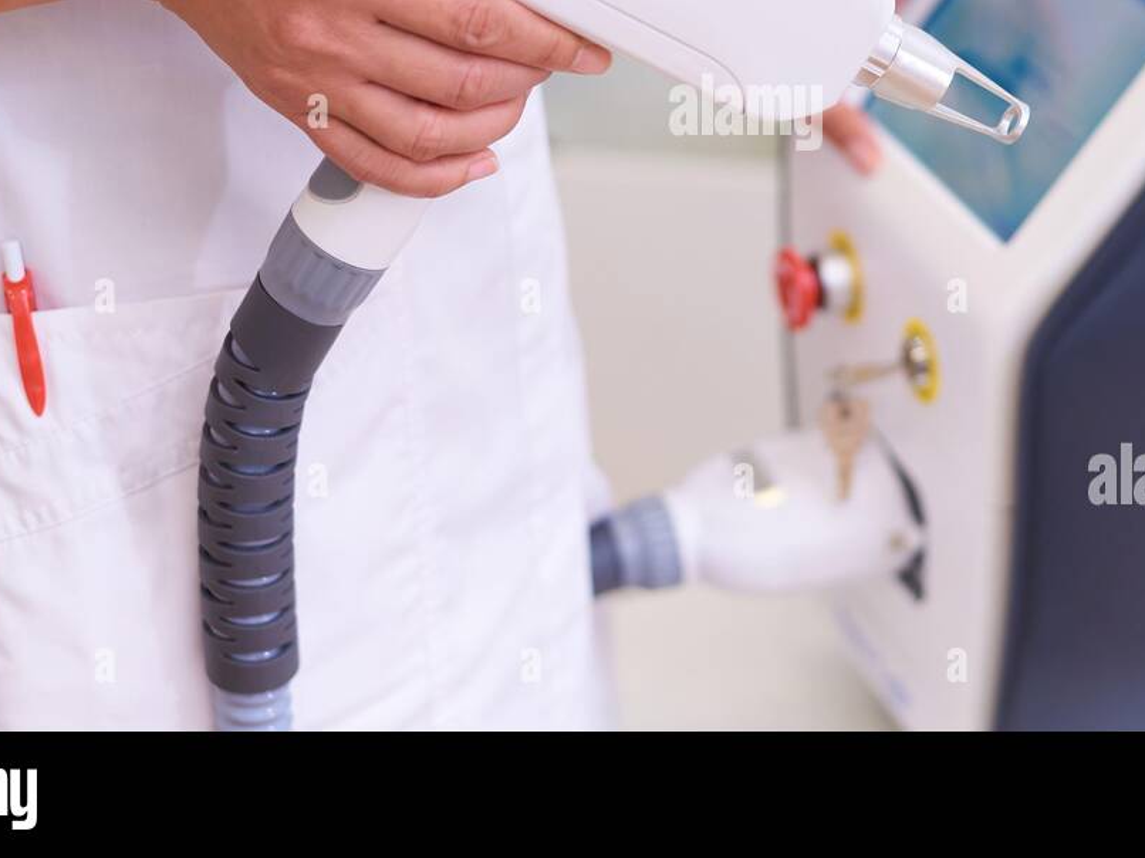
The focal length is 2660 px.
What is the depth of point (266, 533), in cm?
109.4
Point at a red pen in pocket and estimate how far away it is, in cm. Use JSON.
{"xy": [24, 323], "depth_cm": 106.2}
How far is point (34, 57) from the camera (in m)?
1.06
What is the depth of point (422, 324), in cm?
113.8
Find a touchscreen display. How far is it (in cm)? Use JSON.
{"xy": [1034, 57], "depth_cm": 131.9}
